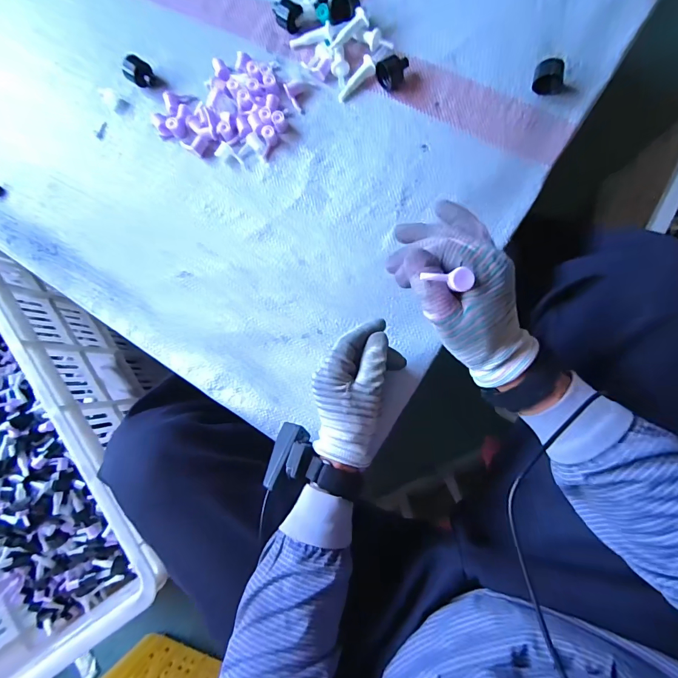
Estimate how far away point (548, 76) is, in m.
0.402
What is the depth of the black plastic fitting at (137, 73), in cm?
47.7
